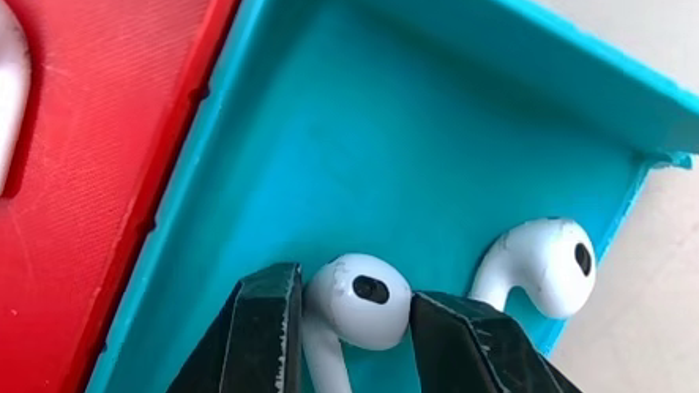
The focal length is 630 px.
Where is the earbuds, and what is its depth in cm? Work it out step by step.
Pixel: (358, 295)
Edge pixels: (315, 386), (381, 260)
Apparent size = √((381 - 315)² + (386 - 260)²) = 142 px
True size ≈ 2.3 cm
Distance = focal length · true size / apparent size = 630 · 2.3 / 142 = 10.2 cm
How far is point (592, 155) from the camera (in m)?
0.107
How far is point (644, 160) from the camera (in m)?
0.108
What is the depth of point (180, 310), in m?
0.104
